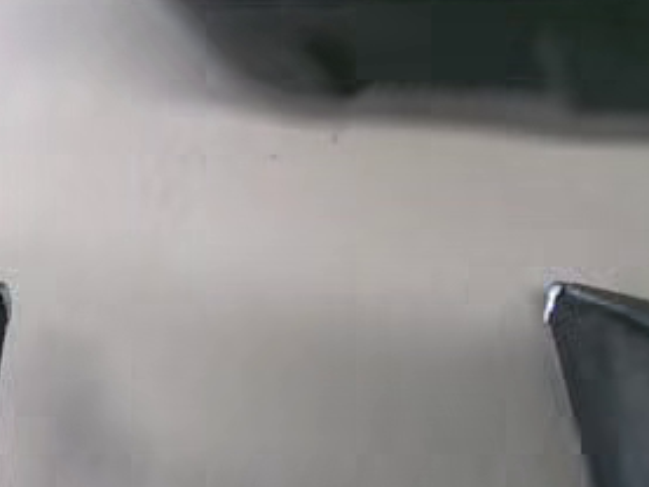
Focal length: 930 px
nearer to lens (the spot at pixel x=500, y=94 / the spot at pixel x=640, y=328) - the spot at pixel x=640, y=328
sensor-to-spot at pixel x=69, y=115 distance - 13 centimeters
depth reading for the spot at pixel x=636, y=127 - 10 centimeters
